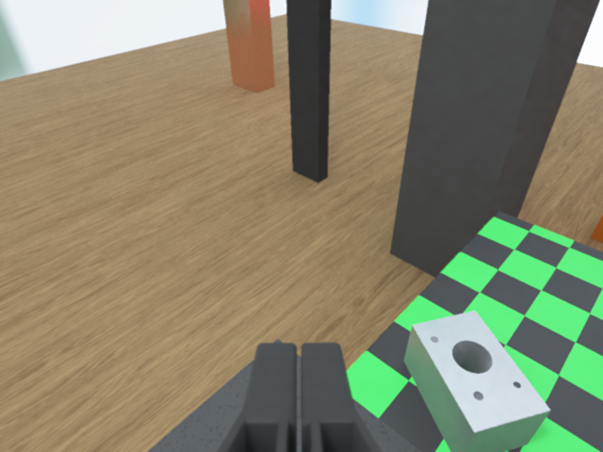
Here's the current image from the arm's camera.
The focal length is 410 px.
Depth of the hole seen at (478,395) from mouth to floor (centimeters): 0.8 cm
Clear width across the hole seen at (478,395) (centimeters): 0.8 cm
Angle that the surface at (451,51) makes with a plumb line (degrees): 0°
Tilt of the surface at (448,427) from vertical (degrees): 0°
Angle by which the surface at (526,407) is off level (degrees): 0°
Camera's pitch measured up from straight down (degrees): 52°
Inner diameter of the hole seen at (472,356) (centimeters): 3.3 cm
